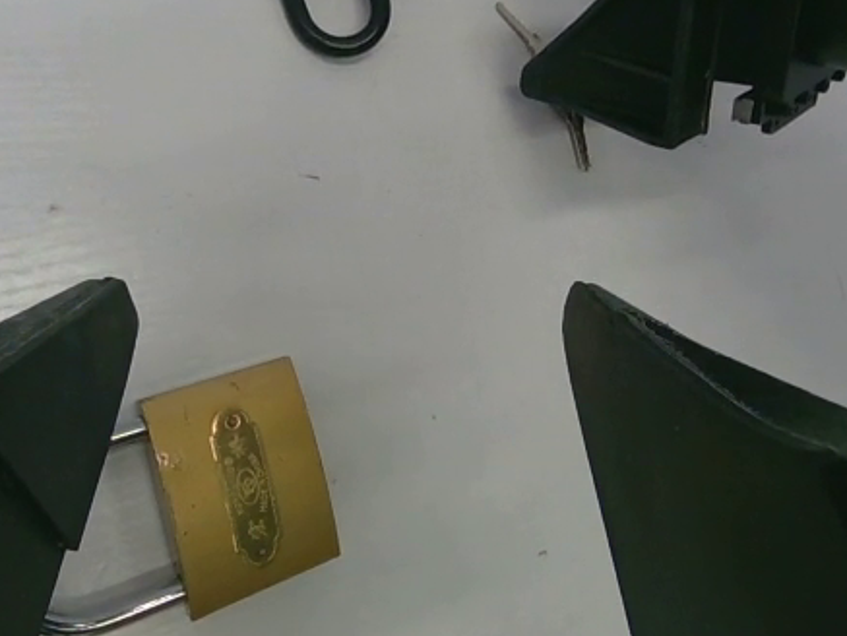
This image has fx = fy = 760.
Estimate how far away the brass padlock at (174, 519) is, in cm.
22.3
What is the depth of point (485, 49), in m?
0.336
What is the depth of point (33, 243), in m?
0.238
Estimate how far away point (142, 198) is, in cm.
25.6
